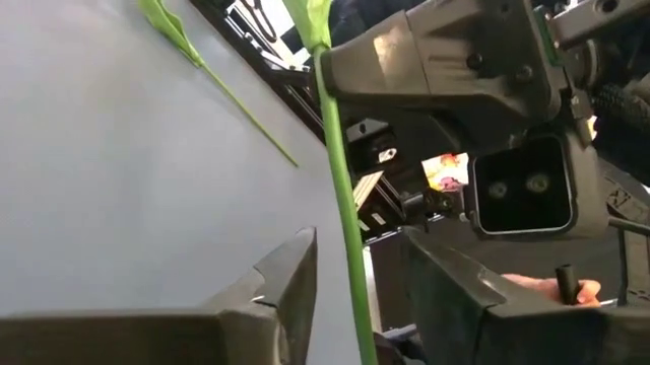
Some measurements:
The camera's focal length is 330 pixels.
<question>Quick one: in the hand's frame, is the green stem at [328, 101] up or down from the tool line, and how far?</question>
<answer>4.5 cm up.</answer>
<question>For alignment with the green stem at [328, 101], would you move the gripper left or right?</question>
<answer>Left.</answer>
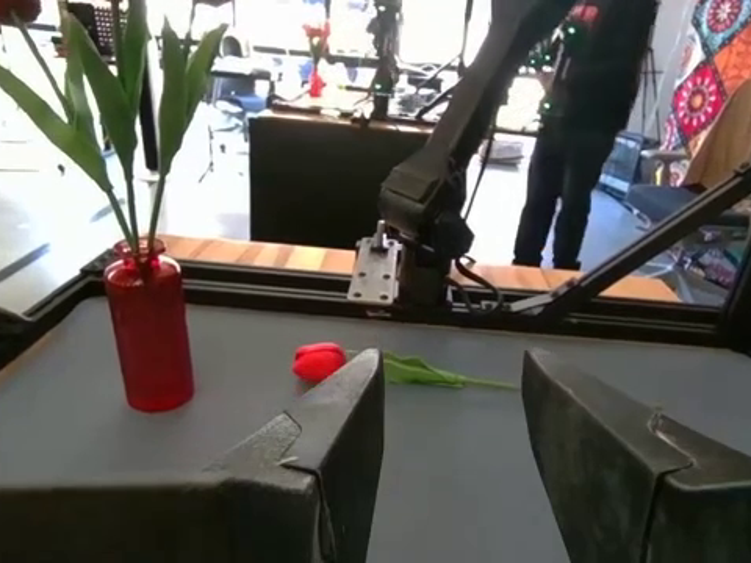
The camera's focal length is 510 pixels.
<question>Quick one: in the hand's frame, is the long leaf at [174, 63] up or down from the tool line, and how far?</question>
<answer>7.9 cm up.</answer>
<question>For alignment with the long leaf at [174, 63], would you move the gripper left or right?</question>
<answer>Left.</answer>
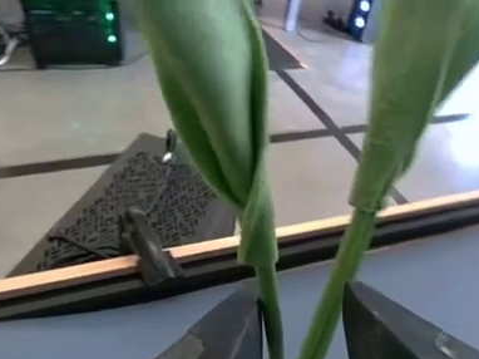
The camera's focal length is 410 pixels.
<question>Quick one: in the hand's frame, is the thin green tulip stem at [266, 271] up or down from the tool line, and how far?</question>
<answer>0.8 cm up.</answer>
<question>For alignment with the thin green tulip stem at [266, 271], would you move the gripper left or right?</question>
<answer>Left.</answer>
